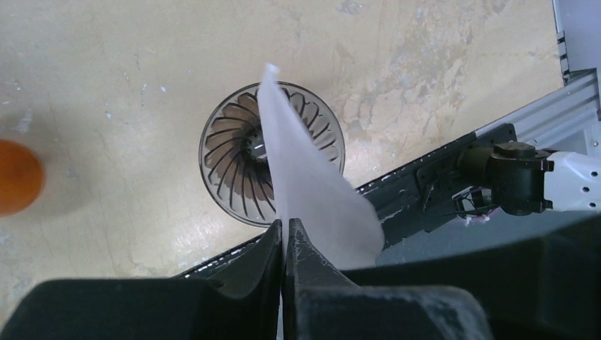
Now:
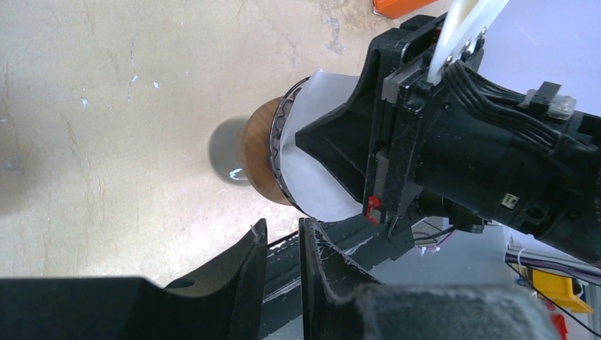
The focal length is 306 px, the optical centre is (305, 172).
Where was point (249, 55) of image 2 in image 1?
[249, 40]
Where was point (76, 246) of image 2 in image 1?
[125, 230]
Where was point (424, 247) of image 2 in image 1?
[470, 217]
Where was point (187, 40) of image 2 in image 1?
[185, 38]
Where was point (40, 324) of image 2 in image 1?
on the gripper
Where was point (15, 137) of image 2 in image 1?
[67, 151]
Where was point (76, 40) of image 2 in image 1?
[92, 62]
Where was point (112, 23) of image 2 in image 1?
[117, 39]
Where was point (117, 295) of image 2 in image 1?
on the gripper
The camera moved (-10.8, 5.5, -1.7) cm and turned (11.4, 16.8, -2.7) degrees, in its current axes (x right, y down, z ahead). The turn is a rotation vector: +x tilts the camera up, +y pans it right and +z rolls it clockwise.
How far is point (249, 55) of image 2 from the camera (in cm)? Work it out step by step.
Match in image 1: (249, 40)
Lens distortion: small
With the camera's turn undone = (249, 40) rotated by (-11.4, -16.8, 2.7) degrees = (161, 94)
Shift in x = 161 - 249 = -88 px
Pixels from centre = 161 - 305 = -144 px
Depth = (focal length * move right - pixels from centre * move ahead) / shift = (306 * (-10.8) - (-144) * (-1.7)) / (-88) = (-3304.8 - 244.8) / (-88) = -3549.6 / (-88) = 40.3 cm
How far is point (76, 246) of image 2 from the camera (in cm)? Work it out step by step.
Match in image 1: (125, 230)
Lens distortion: small
With the camera's turn undone = (125, 230) rotated by (-11.4, -16.8, 2.7) degrees = (-53, 309)
Shift in x = -53 - 76 = -129 px
Pixels from centre = -53 - 305 = -358 px
Depth = (focal length * move right - pixels from centre * move ahead) / shift = (306 * (-10.8) - (-358) * (-1.7)) / (-129) = (-3304.8 - 608.6) / (-129) = -3913.4 / (-129) = 30.3 cm
